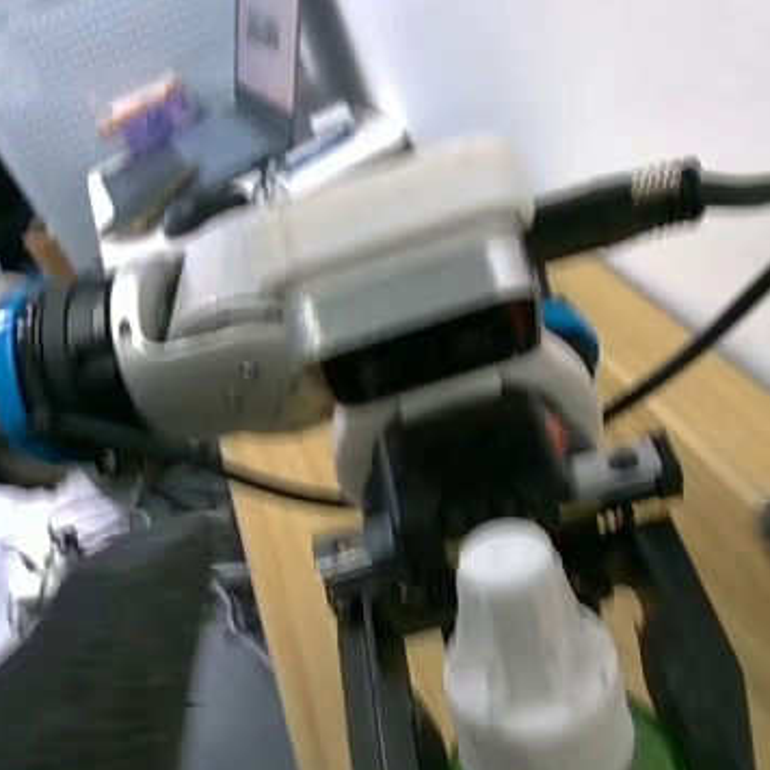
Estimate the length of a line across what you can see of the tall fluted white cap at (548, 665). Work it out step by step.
True span ≈ 2.4 cm
Edge pixels: (447, 685), (615, 653)
Span in the image = sqrt((615 - 447)^2 + (685 - 653)^2) = 171 px
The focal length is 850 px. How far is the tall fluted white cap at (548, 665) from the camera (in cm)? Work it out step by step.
Distance from the camera = focal length * true span / span in the image = 850 * 2.4 / 171 = 11.9 cm
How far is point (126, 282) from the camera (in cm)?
23.9
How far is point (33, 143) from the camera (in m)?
1.032
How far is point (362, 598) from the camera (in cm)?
17.2
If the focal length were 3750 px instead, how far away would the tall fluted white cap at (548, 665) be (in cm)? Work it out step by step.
Distance from the camera = focal length * true span / span in the image = 3750 * 2.4 / 171 = 52.6 cm
